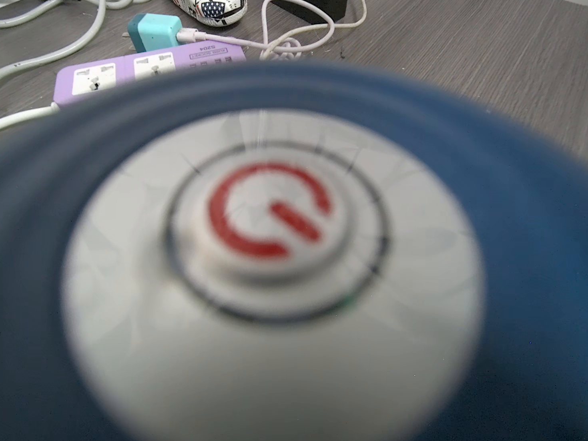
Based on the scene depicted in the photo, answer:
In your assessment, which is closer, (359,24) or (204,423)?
(204,423)

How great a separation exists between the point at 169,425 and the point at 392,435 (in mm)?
86

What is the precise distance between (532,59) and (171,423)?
0.431 m

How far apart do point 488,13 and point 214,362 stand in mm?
478

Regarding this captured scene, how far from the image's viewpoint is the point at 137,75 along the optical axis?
208 millimetres

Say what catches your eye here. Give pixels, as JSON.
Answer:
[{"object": "red power sign", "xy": [270, 235]}]

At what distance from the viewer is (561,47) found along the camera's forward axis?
0.329m

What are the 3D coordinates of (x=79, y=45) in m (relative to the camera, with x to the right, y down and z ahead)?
(-0.236, -0.181, 0.269)

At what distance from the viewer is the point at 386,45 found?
0.312 metres

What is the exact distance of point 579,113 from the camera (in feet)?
0.888

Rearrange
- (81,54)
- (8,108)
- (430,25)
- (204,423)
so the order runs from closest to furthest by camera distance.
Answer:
(204,423) < (8,108) < (81,54) < (430,25)

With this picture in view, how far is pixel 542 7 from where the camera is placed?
37.8 centimetres

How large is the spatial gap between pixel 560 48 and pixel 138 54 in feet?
1.460

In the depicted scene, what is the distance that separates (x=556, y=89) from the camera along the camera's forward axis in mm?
288

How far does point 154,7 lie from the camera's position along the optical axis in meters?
0.325

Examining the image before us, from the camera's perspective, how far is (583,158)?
241 millimetres

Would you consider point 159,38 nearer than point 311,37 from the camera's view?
Yes

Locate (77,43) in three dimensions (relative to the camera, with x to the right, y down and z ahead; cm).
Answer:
(-23.9, -18.3, 26.8)
